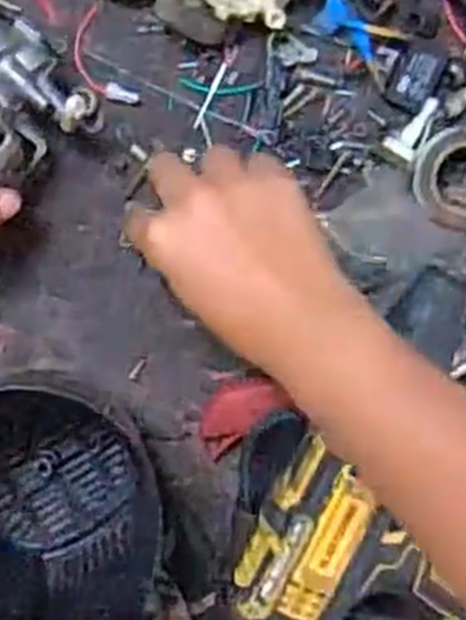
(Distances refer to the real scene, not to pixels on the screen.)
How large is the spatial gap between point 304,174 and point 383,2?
0.326 ft

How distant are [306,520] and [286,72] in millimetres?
228

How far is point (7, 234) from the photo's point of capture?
511 millimetres

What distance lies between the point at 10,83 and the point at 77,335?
15.3 cm

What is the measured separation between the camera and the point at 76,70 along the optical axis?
48.7cm

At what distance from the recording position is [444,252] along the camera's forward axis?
19.06 inches

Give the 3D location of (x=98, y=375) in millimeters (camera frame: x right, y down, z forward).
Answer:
(-75, 36, 524)

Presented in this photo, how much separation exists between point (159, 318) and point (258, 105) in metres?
0.130

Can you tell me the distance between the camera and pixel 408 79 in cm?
48.3

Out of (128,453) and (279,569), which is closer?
(279,569)

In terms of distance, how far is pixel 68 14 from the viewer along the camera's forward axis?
0.485 m

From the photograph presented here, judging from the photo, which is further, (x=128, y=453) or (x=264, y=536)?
(x=128, y=453)

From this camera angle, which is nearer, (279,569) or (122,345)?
(279,569)

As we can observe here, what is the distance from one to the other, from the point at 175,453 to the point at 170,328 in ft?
0.231

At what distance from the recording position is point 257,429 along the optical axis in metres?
0.519

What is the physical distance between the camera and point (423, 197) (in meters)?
0.488

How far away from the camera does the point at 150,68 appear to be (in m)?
0.491

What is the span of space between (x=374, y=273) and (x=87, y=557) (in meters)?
0.218

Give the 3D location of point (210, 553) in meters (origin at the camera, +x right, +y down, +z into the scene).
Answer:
(-0.013, 0.133, 0.534)

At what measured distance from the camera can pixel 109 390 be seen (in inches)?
20.68

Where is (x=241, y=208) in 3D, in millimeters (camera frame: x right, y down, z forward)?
(4, -46, 422)
